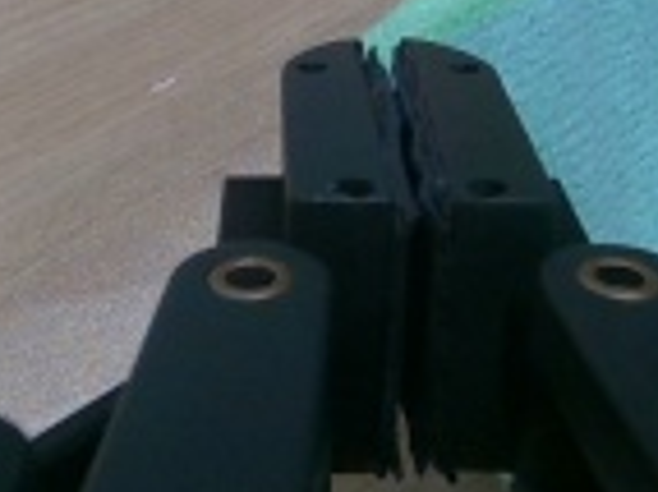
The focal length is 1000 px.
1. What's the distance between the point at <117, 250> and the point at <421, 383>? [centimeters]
6.2 centimeters.
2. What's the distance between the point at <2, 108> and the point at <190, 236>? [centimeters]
3.6 centimeters.
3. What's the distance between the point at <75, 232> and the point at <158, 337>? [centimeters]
7.3 centimeters.
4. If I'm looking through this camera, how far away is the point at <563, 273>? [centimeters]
7.8 centimeters.
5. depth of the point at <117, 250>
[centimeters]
13.9 centimeters.
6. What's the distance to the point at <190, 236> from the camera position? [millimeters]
141 millimeters.
